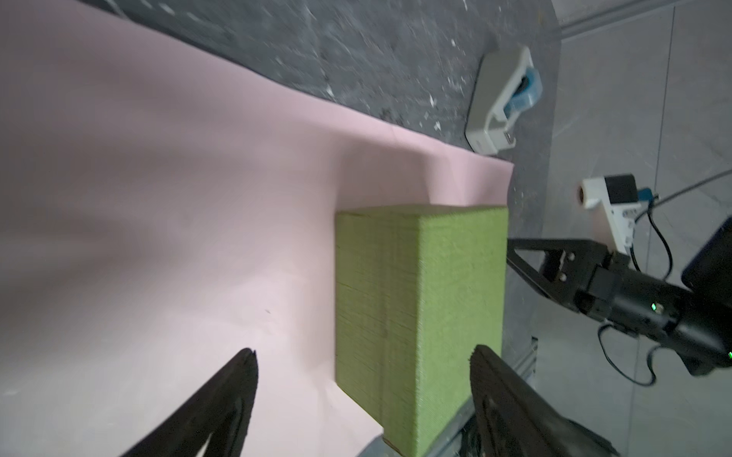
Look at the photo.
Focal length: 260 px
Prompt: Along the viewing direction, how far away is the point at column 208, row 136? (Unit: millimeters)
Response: 128 mm

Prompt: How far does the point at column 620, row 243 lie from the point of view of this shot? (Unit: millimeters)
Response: 267 mm

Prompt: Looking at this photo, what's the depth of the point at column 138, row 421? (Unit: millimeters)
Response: 122 mm

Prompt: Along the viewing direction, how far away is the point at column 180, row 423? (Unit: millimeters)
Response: 63 mm

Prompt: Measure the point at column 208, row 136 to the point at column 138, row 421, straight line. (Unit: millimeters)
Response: 129 mm

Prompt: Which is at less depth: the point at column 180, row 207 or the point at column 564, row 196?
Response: The point at column 180, row 207

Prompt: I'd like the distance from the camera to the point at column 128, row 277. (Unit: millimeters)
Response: 113 mm

